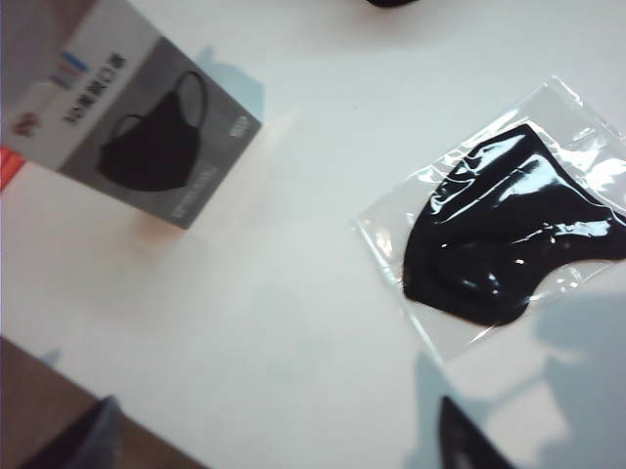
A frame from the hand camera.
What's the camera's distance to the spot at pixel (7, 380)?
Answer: ~0.477 m
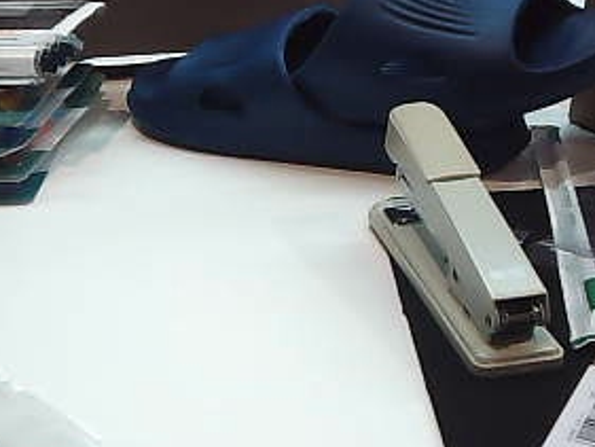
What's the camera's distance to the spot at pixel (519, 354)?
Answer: ~0.387 m
